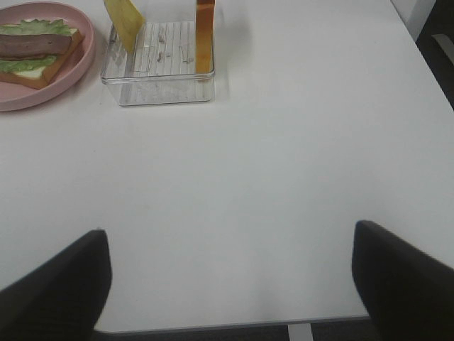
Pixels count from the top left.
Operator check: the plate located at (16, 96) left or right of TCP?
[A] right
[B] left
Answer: B
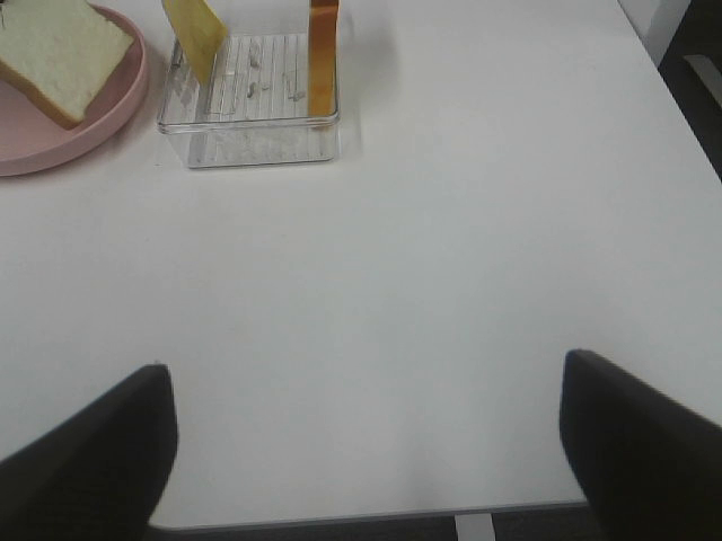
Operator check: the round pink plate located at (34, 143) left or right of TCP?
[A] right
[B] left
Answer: B
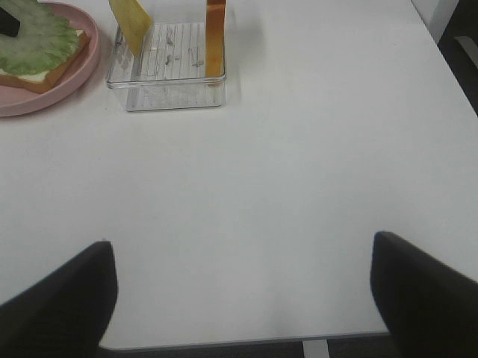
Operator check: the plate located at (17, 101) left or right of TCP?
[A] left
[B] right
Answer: A
